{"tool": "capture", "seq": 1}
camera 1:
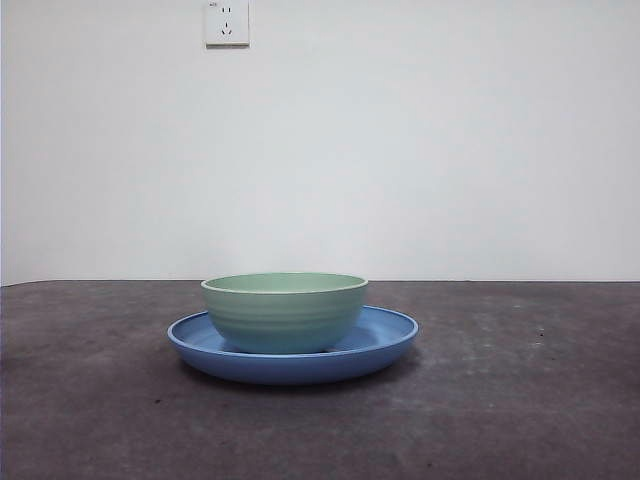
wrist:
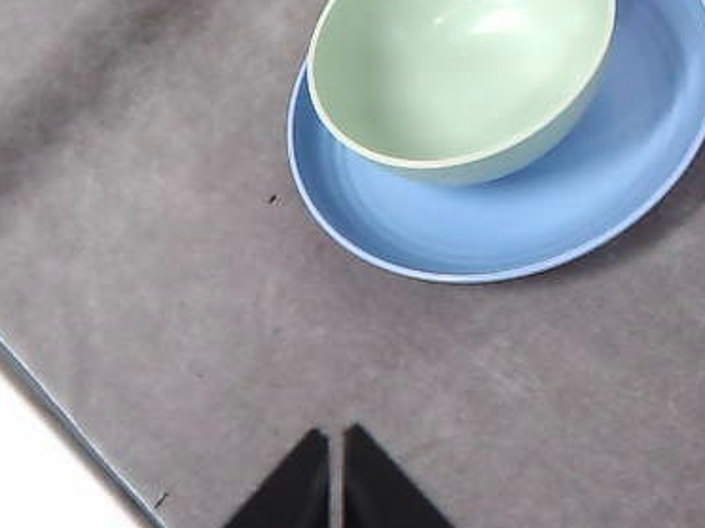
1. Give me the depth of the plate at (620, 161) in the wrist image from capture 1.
0.378 m
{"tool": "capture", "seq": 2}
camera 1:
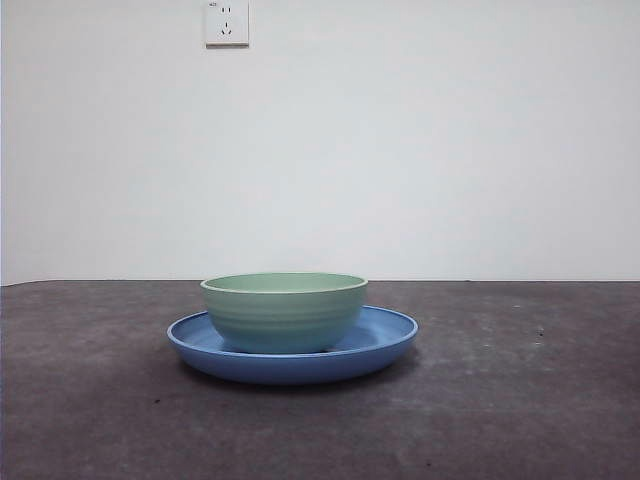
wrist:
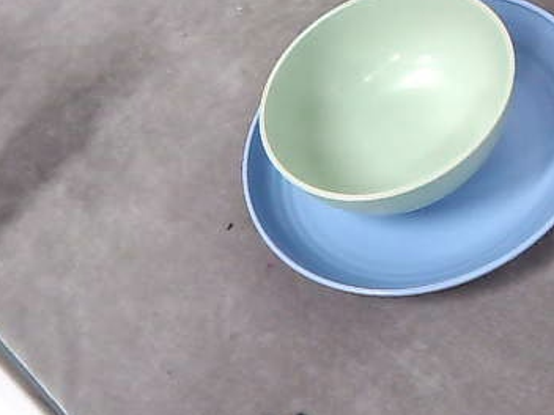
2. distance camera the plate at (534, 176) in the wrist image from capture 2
0.378 m
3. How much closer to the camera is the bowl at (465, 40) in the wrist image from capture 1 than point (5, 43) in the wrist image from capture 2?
0.221 m
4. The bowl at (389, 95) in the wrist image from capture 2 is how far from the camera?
0.428 m
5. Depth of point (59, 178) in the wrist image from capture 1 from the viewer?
0.507 m
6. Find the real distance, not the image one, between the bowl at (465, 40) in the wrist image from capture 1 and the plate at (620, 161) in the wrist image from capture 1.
0.100 m
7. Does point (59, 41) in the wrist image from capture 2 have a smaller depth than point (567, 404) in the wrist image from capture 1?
nope
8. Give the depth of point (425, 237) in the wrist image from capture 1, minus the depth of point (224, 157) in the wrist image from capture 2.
-0.080 m
